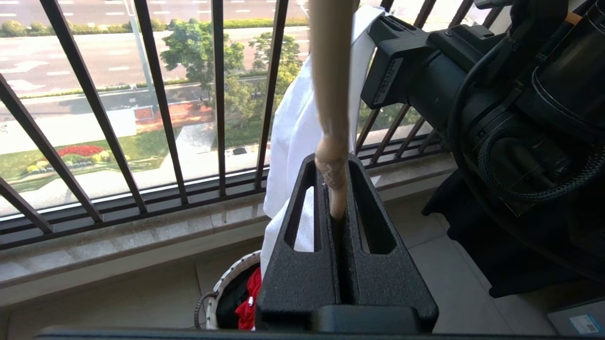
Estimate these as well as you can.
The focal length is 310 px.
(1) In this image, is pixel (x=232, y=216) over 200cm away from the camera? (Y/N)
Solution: N
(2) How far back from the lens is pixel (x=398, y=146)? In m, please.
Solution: 1.188m or so.
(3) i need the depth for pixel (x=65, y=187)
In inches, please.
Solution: About 27.6in from the camera.
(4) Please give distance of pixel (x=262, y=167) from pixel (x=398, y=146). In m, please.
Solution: approx 0.574m
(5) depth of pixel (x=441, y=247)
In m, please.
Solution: 1.339m from the camera.
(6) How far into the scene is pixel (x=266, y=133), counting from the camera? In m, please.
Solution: I'd estimate 0.786m.
